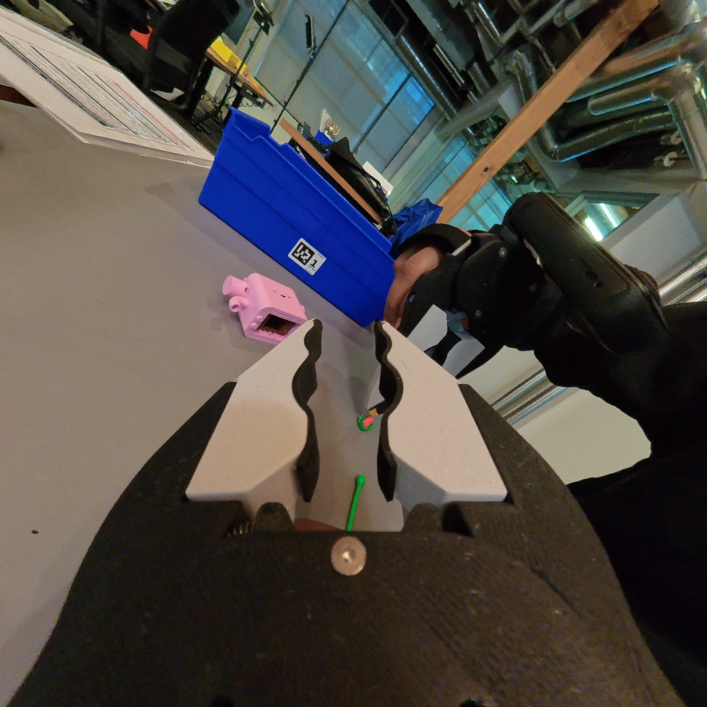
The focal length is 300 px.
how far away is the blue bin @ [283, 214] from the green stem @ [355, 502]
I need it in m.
0.31m
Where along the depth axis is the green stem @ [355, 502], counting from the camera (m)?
0.19m
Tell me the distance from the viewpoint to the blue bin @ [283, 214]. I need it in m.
0.35m
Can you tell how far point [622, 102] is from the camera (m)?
2.18m
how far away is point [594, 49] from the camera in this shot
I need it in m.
2.09m
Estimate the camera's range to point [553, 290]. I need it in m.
0.27m
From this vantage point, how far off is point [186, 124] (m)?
3.10m
